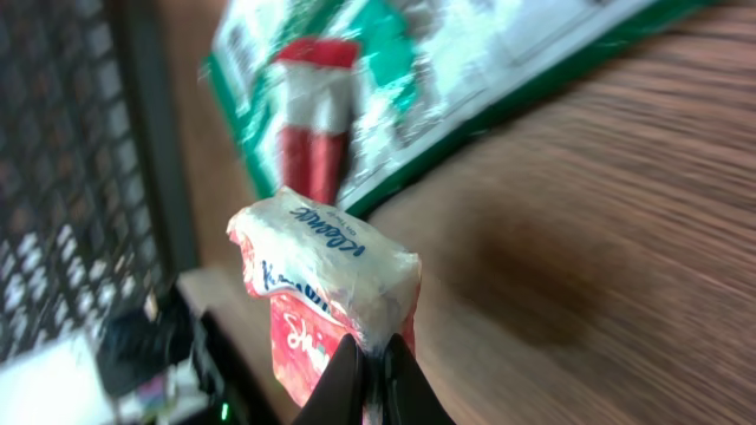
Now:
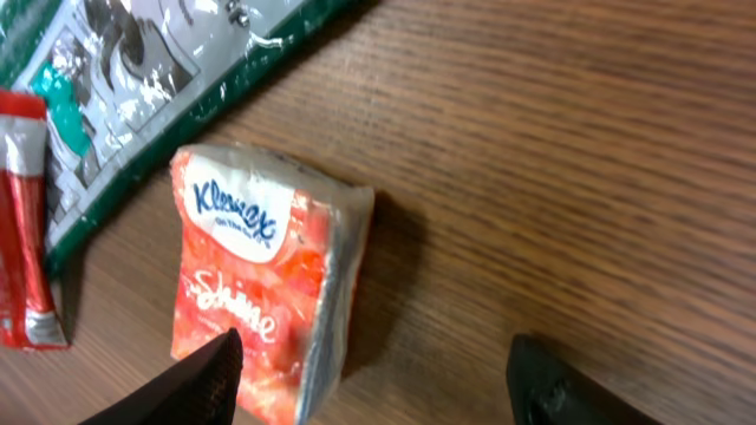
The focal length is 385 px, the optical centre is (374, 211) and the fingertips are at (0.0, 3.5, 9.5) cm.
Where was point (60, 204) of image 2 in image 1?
[360, 168]
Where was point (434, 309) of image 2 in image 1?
out of view
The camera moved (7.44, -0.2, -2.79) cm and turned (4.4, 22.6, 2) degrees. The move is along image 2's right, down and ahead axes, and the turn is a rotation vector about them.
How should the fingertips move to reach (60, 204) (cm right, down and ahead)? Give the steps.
Same point in image 1: (360, 168)
Lens distortion: small
Corrected for the turn = (360, 168) rotated by (-4.4, -22.6, -2) degrees = (196, 199)
Shift in x = 196 - 60 = 136 px
Pixels from centre = 196 - 374 = -178 px
Depth = (focal length * move right - pixels from centre * move ahead) / shift = (385 * 7.44 - (-178) * (-2.79)) / 136 = (2864.4 - 496.62) / 136 = 2367.78 / 136 = 17.4 cm
Right of the camera ~ -14.4 cm
Down from the camera ~ -0.3 cm
Offset = (right, down, depth) - fingertips = (-14.4, -0.3, 17.4) - (0.0, 3.5, 9.5) = (-14.4, -3.8, 7.9) cm
Would closing now pinch that exact spot? no
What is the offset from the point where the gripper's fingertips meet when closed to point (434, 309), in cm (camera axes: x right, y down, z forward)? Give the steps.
Same point in image 1: out of view, so can't triangulate
Depth by eye ~ 10.9 cm
Right of the camera = (x - centre x) * depth / focal length = (434 - 374) * 10.9 / 385 = 1.7 cm
Down from the camera = (y - centre y) * depth / focal length = (309 - 211) * 10.9 / 385 = 2.8 cm
Offset = (right, down, depth) - fingertips = (1.7, 2.8, 10.9) - (0.0, 3.5, 9.5) = (1.7, -0.7, 1.4) cm
Would closing now pinch that exact spot? no
